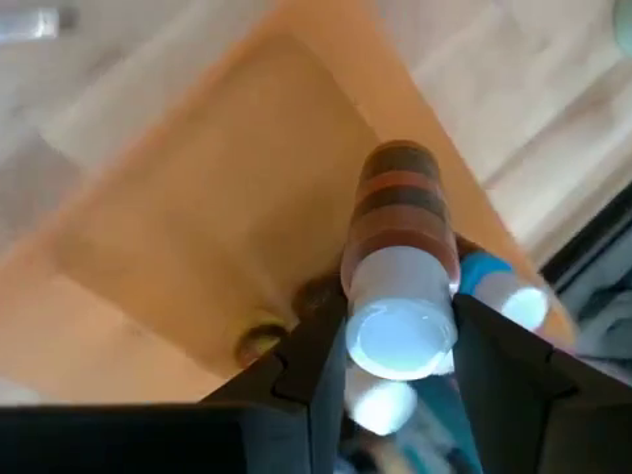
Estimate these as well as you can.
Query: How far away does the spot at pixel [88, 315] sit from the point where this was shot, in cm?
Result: About 23.2 cm
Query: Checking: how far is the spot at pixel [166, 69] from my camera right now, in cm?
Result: About 20.4 cm
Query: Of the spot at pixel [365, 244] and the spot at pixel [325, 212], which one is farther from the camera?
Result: The spot at pixel [325, 212]
